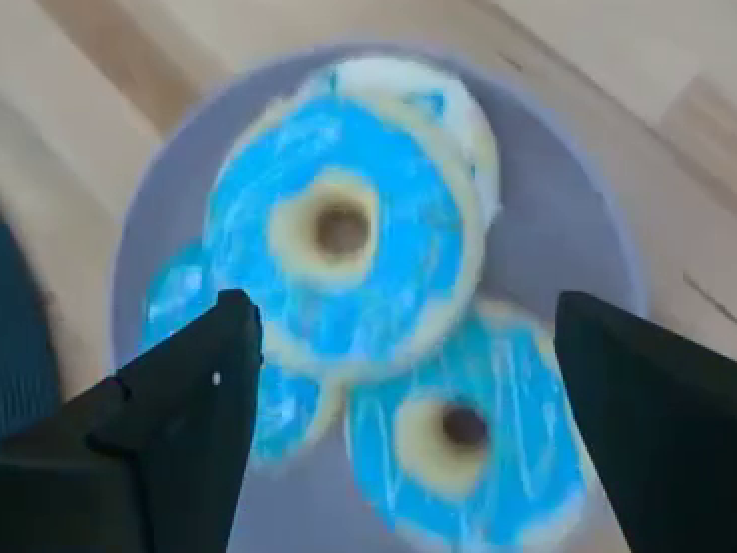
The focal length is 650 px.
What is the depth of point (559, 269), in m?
0.209
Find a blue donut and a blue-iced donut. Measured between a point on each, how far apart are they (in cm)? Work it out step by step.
Blue donut: at (339, 151), depth ≈ 17.5 cm
Blue-iced donut: at (469, 459), depth ≈ 19.3 cm
Offset in the image plane ≈ 9.8 cm
Depth offset = 19.3 - 17.5 = 1.8 cm
Straight-line distance = √(offset in the image plane² + depth offset²) = √(9.8² + 1.8²) = 10.0 cm
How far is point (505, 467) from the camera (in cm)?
18.5
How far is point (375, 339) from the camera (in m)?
0.175
